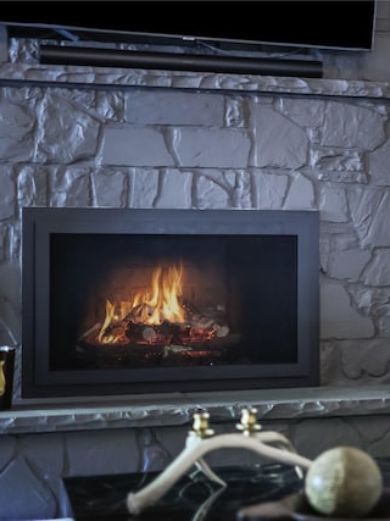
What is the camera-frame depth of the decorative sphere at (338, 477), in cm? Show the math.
Edges: (304, 481), (383, 481)
Actual size across the view: about 11.5 cm
Size in the image = 383 - 304 = 79 px
Focal length: about 1090 px
Distance = focal length * actual size / size in the image = 1090 * 11.5 / 79 = 158.7 cm
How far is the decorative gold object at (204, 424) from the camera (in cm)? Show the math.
Edges: (202, 409), (202, 439)
Actual size across the view: about 5.7 cm
Size in the image = 439 - 409 = 30 px
Distance = focal length * actual size / size in the image = 1090 * 5.7 / 30 = 207.1 cm
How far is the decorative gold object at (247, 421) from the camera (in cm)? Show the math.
Edges: (248, 407), (248, 435)
Actual size across the view: about 5.7 cm
Size in the image = 435 - 407 = 28 px
Distance = focal length * actual size / size in the image = 1090 * 5.7 / 28 = 221.9 cm
